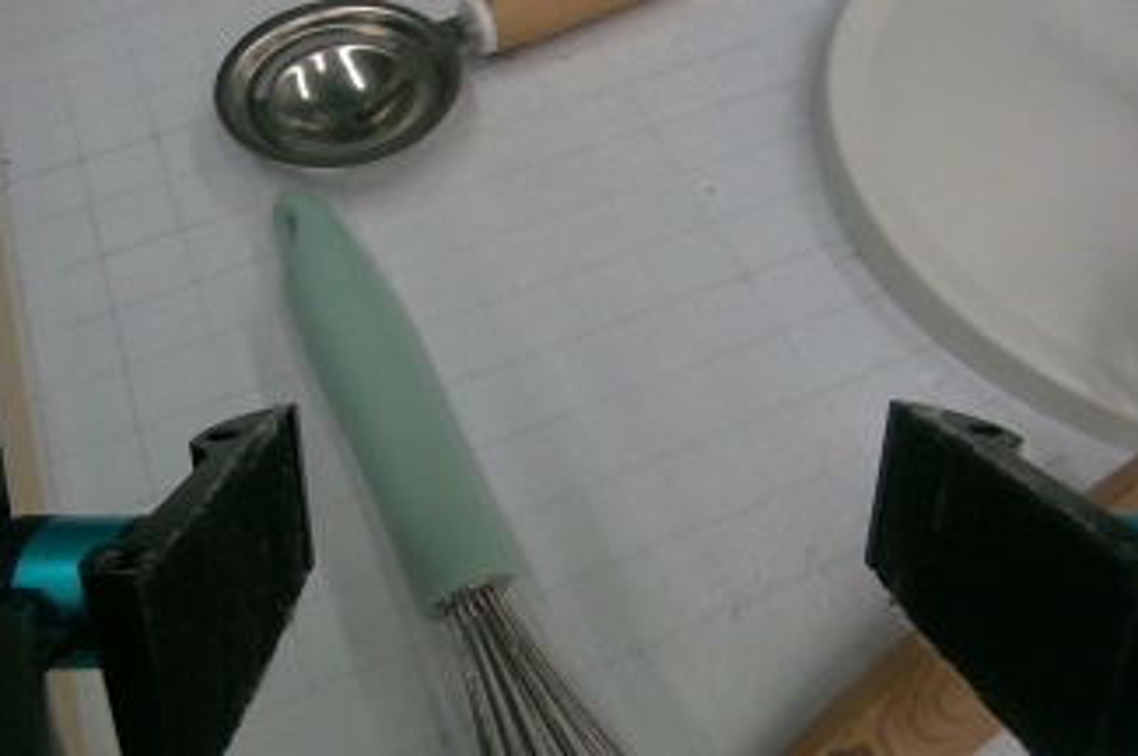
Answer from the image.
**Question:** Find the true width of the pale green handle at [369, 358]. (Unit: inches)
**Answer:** About 1.0 inches

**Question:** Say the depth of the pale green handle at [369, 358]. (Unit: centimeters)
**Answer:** About 18.7 centimeters

